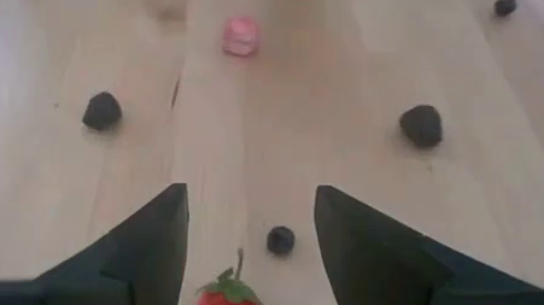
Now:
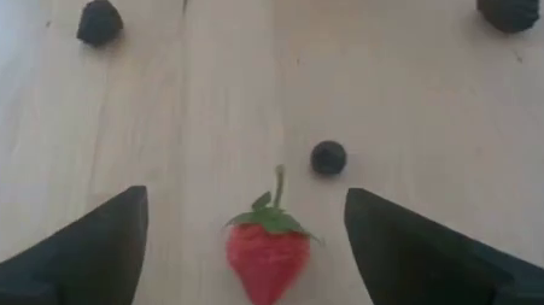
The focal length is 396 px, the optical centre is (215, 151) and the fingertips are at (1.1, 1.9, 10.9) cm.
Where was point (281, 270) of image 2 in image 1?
out of view
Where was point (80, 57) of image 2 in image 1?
[83, 138]
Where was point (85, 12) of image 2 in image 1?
[91, 102]
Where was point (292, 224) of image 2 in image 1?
[249, 295]
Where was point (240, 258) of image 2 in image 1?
out of view
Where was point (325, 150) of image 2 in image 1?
[278, 233]
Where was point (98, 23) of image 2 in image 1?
[102, 113]
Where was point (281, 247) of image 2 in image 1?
out of view
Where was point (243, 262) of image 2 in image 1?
out of view
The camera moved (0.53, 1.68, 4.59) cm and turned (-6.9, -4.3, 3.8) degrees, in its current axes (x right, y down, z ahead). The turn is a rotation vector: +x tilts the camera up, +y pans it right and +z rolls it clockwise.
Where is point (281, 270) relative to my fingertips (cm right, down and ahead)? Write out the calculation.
Same point in image 1: out of view, so can't triangulate
Depth ~ 13.4 cm
Right of the camera = (x - centre x) * depth / focal length = (281 - 215) * 13.4 / 396 = 2.2 cm
Down from the camera = (y - centre y) * depth / focal length = (270 - 151) * 13.4 / 396 = 4.0 cm
Offset = (right, down, depth) - fingertips = (2.2, 4.0, 13.4) - (1.1, 1.9, 10.9) = (1.1, 2.1, 2.5) cm
If I closed now, would that point be between the fingertips? no
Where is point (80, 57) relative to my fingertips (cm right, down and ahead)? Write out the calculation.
Same point in image 1: (83, 138)
Lens distortion: small
With the camera's turn undone = (83, 138) rotated by (6.9, 4.3, -3.8) degrees = (112, 98)
Disparity in y = 98 - 57 = 41 px
Pixels from centre = 98 - 151 = -53 px
Depth = (focal length * move down - pixels from centre * move ahead) / disparity = (396 * 1.68 - (-53) * 4.59) / 41 = (665.28 - (-243.27)) / 41 = 908.55 / 41 = 22.2 cm
Right of the camera = (x - centre x) * depth / focal length = (80 - 215) * 22.2 / 396 = -7.6 cm
Down from the camera = (y - centre y) * depth / focal length = (57 - 151) * 22.2 / 396 = -5.3 cm
Offset = (right, down, depth) - fingertips = (-7.6, -5.3, 22.2) - (1.1, 1.9, 10.9) = (-8.7, -7.2, 11.3) cm
If I closed now, would that point be between the fingertips? no
